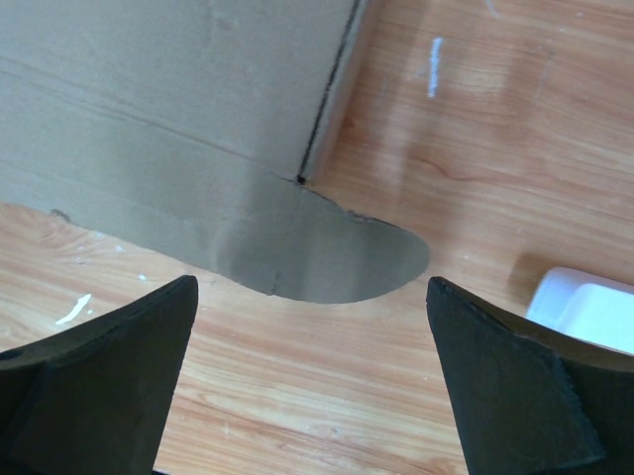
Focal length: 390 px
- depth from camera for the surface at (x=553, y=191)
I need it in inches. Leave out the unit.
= 7.4
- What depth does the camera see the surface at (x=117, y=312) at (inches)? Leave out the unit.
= 4.2
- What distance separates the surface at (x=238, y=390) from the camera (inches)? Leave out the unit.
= 9.5
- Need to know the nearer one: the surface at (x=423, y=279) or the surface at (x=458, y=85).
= surface at (x=458, y=85)
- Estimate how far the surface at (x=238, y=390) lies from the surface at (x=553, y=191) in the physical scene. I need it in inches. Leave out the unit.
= 8.3
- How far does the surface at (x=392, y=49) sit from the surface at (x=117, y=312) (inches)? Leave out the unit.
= 6.3
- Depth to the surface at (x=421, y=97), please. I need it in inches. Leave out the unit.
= 7.2
